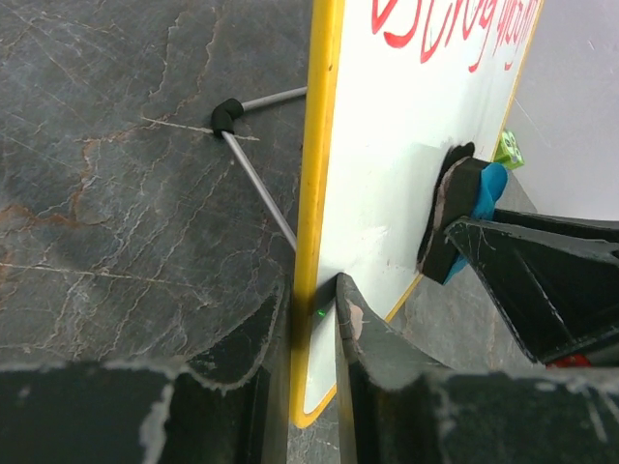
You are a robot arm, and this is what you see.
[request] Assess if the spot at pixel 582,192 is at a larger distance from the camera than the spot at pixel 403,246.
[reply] Yes.
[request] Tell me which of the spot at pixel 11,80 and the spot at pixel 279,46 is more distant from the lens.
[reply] spot at pixel 279,46
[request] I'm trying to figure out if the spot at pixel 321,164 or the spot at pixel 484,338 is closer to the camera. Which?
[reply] spot at pixel 321,164
